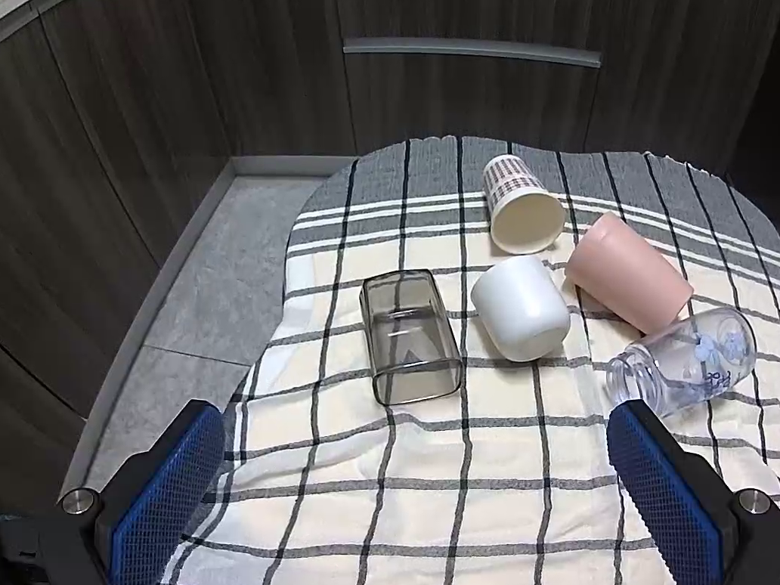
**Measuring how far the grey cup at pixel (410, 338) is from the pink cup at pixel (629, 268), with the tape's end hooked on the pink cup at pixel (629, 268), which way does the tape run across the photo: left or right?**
left

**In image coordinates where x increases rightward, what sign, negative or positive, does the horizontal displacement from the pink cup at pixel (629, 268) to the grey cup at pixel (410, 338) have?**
negative

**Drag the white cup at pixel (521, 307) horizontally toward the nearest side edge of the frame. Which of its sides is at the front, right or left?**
right

